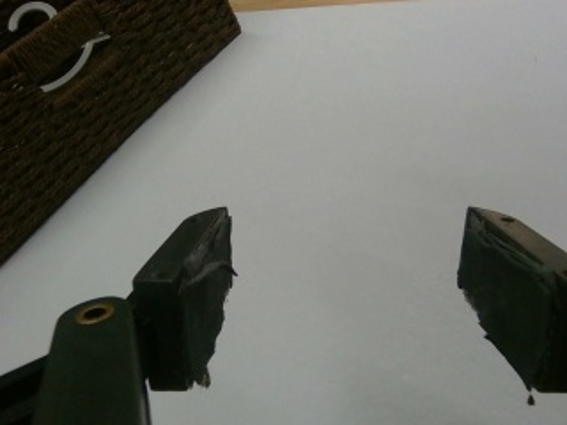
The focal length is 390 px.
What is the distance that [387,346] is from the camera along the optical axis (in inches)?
7.43

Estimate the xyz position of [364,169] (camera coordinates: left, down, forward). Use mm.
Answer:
(-56, -30, 264)

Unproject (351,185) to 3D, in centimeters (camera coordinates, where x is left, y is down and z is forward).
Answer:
(-4.7, -1.9, 26.0)

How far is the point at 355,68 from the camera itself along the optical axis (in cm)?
33.9

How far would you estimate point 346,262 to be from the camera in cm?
22.6

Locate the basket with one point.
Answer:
(52, 124)

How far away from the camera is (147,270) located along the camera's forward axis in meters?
0.074

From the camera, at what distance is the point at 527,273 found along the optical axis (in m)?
0.073

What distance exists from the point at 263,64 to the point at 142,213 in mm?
197

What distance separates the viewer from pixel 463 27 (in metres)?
0.315

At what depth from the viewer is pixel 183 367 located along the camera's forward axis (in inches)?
2.91

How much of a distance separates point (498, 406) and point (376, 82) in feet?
0.819

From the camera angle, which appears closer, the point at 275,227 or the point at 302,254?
the point at 302,254

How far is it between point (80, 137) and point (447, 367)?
0.366 m

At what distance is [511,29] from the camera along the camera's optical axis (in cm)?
29.1

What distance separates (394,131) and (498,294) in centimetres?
20.9

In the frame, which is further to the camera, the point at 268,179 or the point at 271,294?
the point at 268,179

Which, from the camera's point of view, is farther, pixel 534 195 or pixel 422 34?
pixel 422 34
